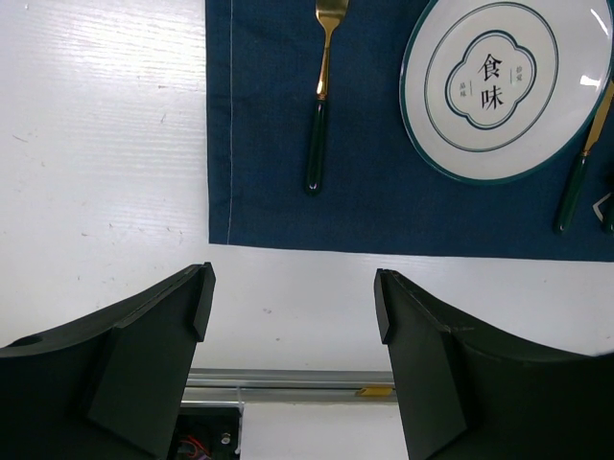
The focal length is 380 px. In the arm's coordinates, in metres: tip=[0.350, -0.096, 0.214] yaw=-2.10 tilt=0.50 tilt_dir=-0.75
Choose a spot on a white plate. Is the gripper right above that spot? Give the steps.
White plate: pixel (504, 79)
Spot straight below the gripper: (275, 166)
Gap right in the image ≈ 0.195 m
Gap up in the image ≈ 0.074 m
Image right, in the arm's axes = (cos(yaw), sin(yaw)) = (cos(-2.10), sin(-2.10)) = (-0.505, -0.863)
Image up, in the arm's axes = (-sin(yaw), cos(yaw)) = (0.863, -0.505)
Move = gap right · image right + gap up · image up = 0.195 · (-0.505, -0.863) + 0.074 · (0.863, -0.505) = (-0.035, -0.206) m
New position = tip + move = (0.350, -0.096) + (-0.035, -0.206) = (0.315, -0.302) m
Length of the move = √((-0.035)² + (-0.206)²) = 0.209 m
Lined up (within 0.02 m)? 0.209 ≥ 0.02, so no
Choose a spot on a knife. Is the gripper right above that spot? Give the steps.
Knife: pixel (568, 205)
Spot straight below the gripper: (275, 166)
Gap right in the image ≈ 0.291 m
Gap up in the image ≈ -0.043 m
Image right, in the arm's axes = (cos(yaw), sin(yaw)) = (cos(-2.10), sin(-2.10)) = (-0.505, -0.863)
Image up, in the arm's axes = (-sin(yaw), cos(yaw)) = (0.863, -0.505)
Move = gap right · image right + gap up · image up = 0.291 · (-0.505, -0.863) + (-0.043) · (0.863, -0.505) = (-0.184, -0.229) m
New position = tip + move = (0.350, -0.096) + (-0.184, -0.229) = (0.166, -0.325) m
Length of the move = √((-0.184)² + (-0.229)²) = 0.294 m
Lined up (within 0.02 m)? 0.294 ≥ 0.02, so no
